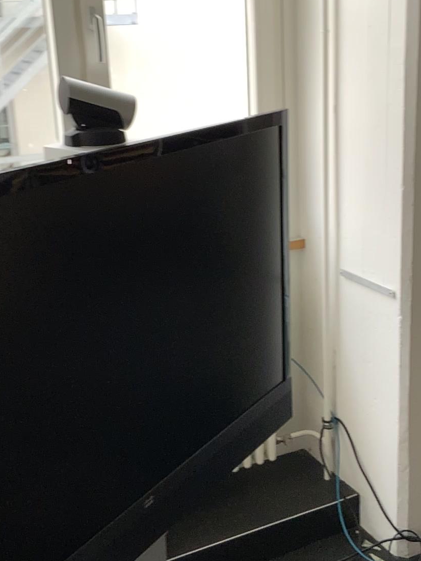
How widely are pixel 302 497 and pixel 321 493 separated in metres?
0.07

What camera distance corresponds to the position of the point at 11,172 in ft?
4.31

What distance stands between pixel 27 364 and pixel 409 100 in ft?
4.18

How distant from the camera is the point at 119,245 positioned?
5.02ft

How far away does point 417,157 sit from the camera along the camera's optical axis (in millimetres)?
2183

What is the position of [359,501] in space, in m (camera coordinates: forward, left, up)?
(2.70, -0.49, -0.72)

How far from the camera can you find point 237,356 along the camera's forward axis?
1974 mm

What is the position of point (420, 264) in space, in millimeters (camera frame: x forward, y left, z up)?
(2288, -592, 45)

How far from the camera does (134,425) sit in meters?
1.66

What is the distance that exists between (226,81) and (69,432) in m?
1.90

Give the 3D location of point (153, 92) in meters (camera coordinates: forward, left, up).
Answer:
(3.03, 0.21, 0.70)

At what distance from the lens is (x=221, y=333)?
6.23 feet

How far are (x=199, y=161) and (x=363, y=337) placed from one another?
1038 millimetres

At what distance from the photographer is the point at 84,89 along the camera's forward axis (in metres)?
1.46

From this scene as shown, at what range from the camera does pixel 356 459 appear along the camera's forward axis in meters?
2.70

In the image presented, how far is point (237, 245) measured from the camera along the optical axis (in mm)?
1898
